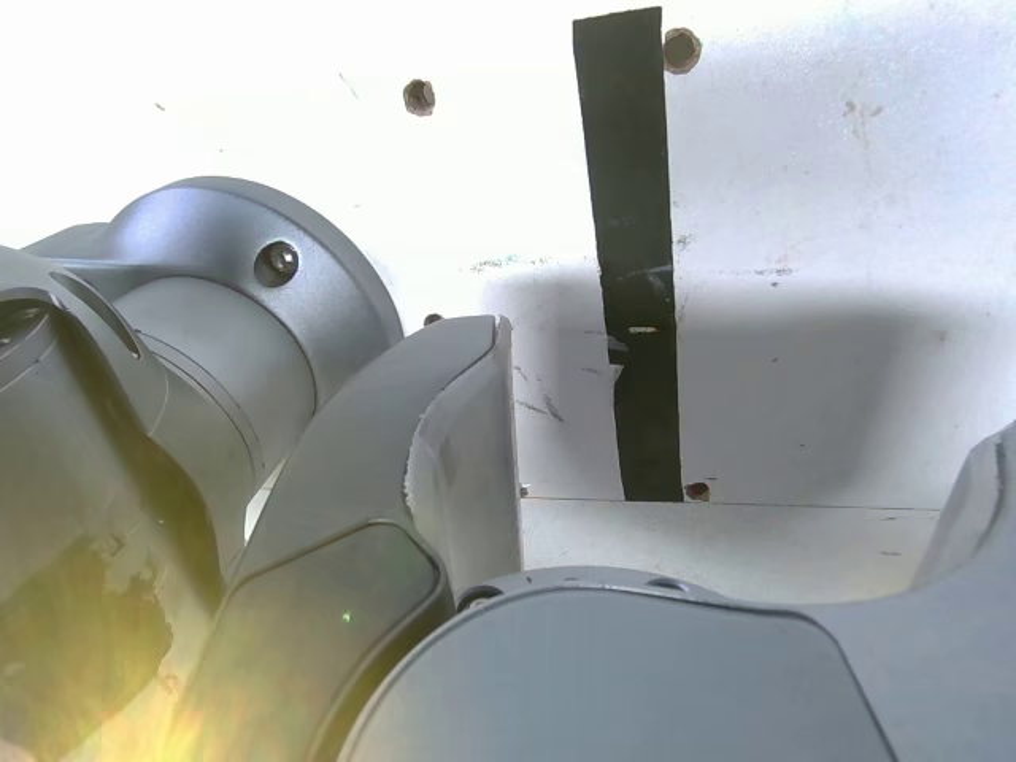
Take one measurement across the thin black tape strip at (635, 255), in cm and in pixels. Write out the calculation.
Real span: about 1.9 cm
Opposite edges: (599, 257), (671, 254)
Apparent span = sqrt((671 - 599)^2 + (257 - 254)^2) = 72 px
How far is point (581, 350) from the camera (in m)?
0.19
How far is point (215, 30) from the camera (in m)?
0.16
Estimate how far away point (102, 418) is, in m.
0.12
